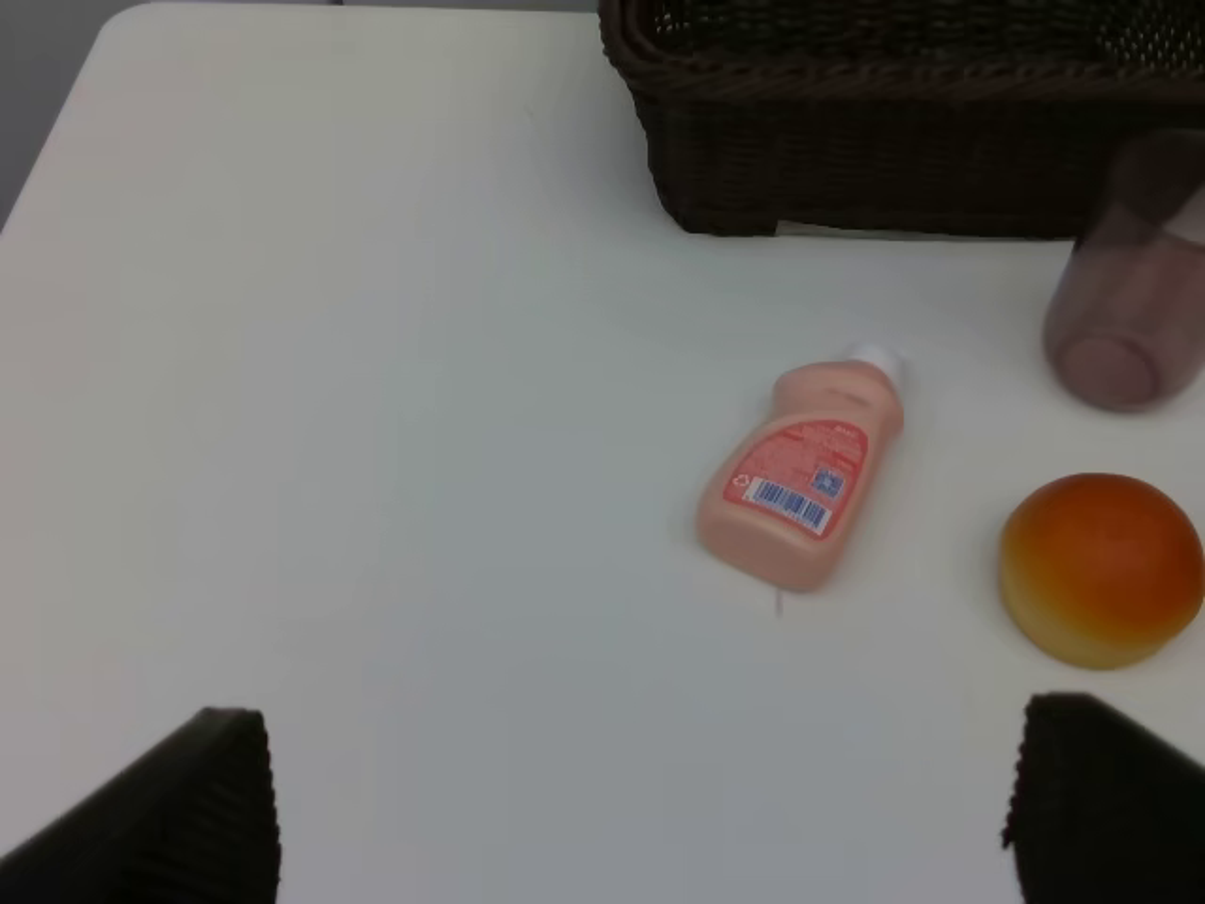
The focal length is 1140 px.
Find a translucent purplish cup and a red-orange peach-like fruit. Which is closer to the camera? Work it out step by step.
Translucent purplish cup: at (1134, 283), depth ≈ 43.9 cm
Red-orange peach-like fruit: at (1102, 567), depth ≈ 39.7 cm
Depths: 39.7 < 43.9
Closer: red-orange peach-like fruit
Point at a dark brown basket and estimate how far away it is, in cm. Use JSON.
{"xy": [904, 132], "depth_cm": 48.2}
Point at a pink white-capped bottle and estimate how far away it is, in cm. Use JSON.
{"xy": [799, 471], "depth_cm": 42.5}
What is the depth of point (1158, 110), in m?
0.454
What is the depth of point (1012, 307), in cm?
52.4
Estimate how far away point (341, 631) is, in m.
0.415
